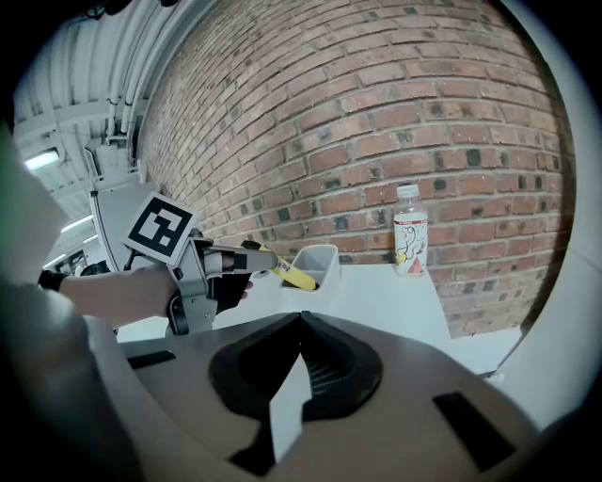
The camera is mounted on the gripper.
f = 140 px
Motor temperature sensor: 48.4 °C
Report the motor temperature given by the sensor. The motor temperature is 48.4 °C.
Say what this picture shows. A fisheye view shows a gripper with a square marker panel holding a yellow object near a small open container, with a bottle standing on a white surface beside a brick wall.
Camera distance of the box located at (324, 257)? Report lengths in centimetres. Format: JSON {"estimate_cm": 31.5}
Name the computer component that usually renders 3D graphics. The graphics card (GPU)
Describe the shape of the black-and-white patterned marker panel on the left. Roughly square
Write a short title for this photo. Gripper at Work by a Brick Wall
